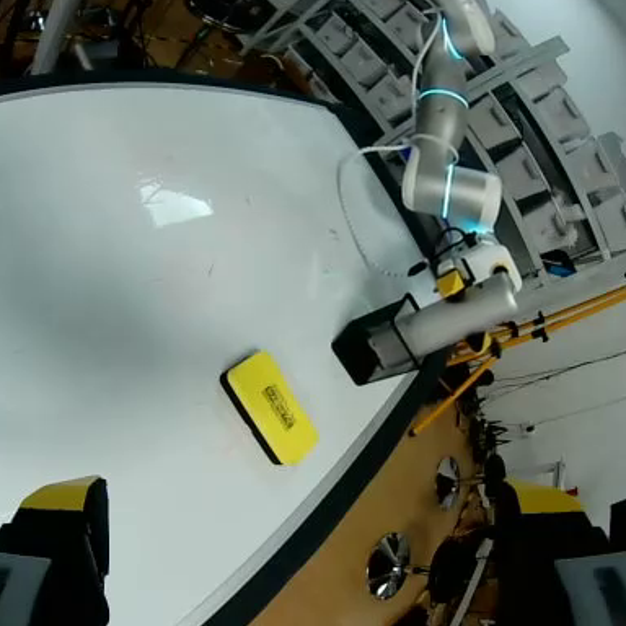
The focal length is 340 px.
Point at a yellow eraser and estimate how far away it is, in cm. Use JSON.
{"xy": [255, 385], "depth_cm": 31.2}
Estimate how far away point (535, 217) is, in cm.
154.6
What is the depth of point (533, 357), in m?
2.158
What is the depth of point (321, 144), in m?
0.601
